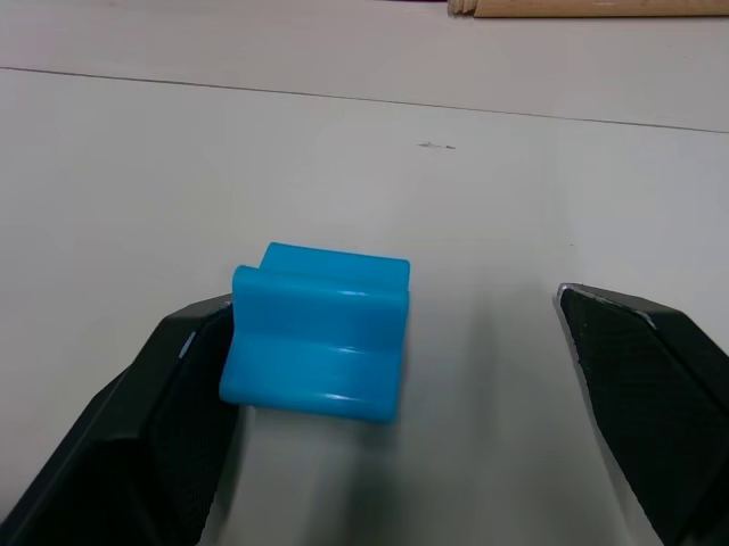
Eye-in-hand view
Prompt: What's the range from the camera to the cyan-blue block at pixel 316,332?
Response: 7.9 centimetres

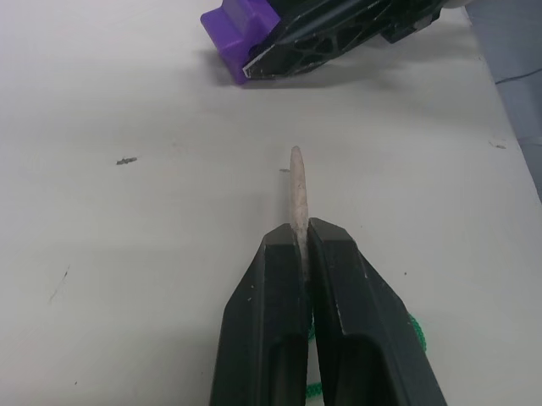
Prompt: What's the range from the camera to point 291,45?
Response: 12.8 centimetres

